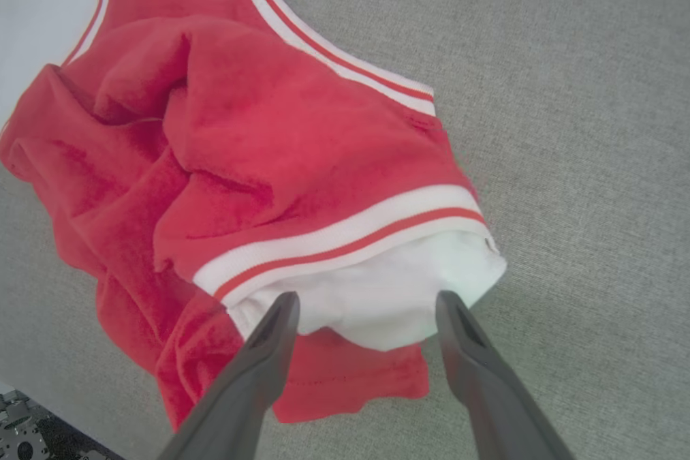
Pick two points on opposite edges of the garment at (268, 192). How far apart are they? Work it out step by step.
Actual size ≈ 19.5 cm
Endpoints: (97, 298), (431, 93)
Apparent size = √((431 - 97)² + (298 - 93)²) = 392 px
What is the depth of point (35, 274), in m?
0.21
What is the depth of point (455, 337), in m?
0.09
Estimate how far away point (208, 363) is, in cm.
13.8
